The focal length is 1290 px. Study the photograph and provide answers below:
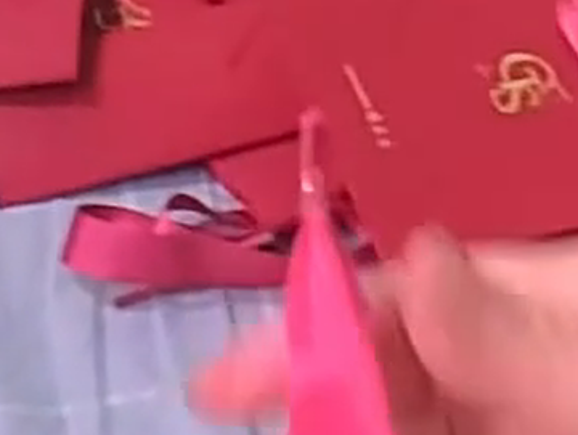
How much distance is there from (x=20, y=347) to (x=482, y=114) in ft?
0.646

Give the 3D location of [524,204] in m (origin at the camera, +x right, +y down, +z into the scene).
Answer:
(0.087, -0.005, 0.480)

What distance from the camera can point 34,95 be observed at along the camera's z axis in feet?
1.719

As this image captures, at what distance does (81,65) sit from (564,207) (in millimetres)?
202

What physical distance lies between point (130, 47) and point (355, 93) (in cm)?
10.0

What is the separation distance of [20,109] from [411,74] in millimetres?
159

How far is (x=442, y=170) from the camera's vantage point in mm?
485

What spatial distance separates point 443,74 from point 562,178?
0.064 meters

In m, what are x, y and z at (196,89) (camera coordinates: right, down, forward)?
(-0.037, -0.051, 0.512)

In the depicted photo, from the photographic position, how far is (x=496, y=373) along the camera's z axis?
0.190 metres

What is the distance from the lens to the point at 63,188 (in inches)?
19.68

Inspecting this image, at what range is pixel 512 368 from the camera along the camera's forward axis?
19.1 centimetres

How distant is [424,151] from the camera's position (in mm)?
489

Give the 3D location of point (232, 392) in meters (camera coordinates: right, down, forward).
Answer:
(-0.010, 0.031, 0.233)

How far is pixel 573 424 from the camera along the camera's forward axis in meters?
0.190

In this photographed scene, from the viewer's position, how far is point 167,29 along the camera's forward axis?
1.763 ft

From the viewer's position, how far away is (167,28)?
0.538 metres
